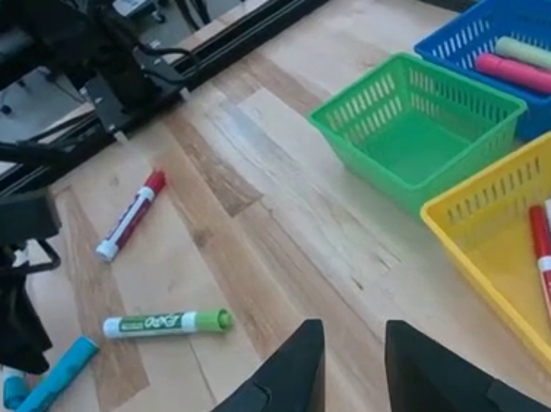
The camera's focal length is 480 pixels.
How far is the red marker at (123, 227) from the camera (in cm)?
54.5
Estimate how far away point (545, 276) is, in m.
0.305
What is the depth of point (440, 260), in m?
0.356
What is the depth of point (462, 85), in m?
0.388
